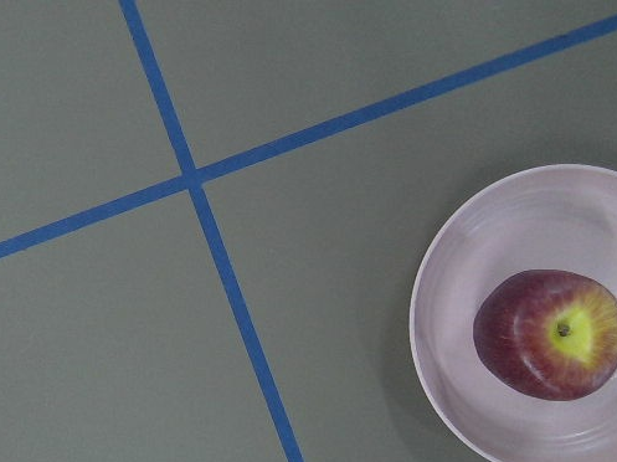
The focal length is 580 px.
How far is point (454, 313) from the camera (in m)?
0.38
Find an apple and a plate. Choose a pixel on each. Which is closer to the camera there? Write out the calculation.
Apple: at (550, 328), depth ≈ 32.0 cm
Plate: at (564, 216), depth ≈ 37.9 cm
Depths: 32.0 < 37.9
Closer: apple
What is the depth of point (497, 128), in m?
0.39
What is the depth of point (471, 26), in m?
0.39
